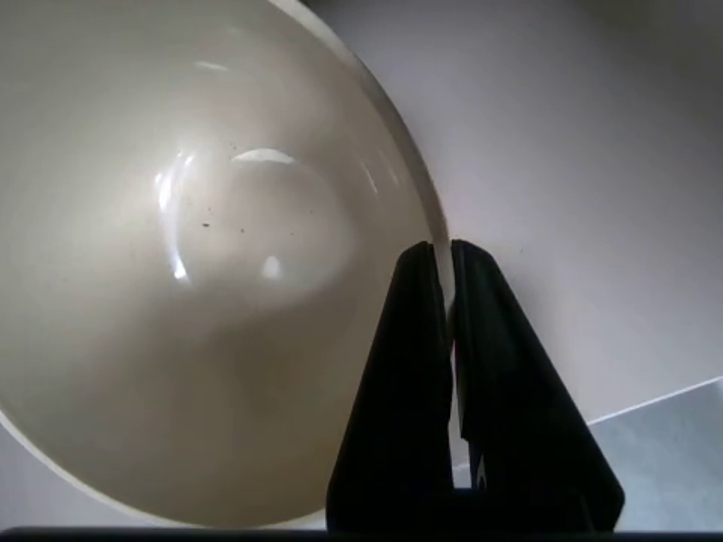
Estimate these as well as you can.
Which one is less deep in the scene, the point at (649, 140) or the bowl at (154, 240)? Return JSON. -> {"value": "point at (649, 140)"}
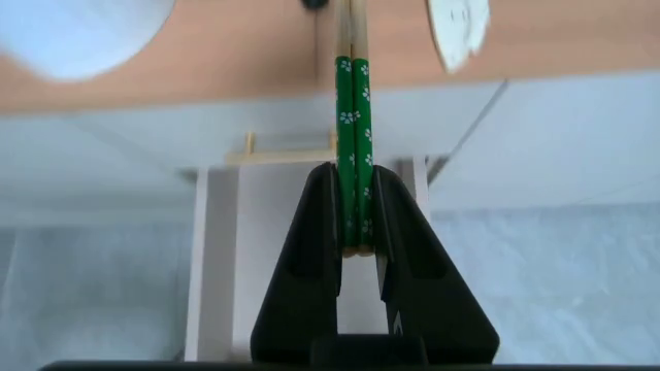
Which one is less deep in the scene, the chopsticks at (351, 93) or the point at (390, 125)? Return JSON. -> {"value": "chopsticks at (351, 93)"}
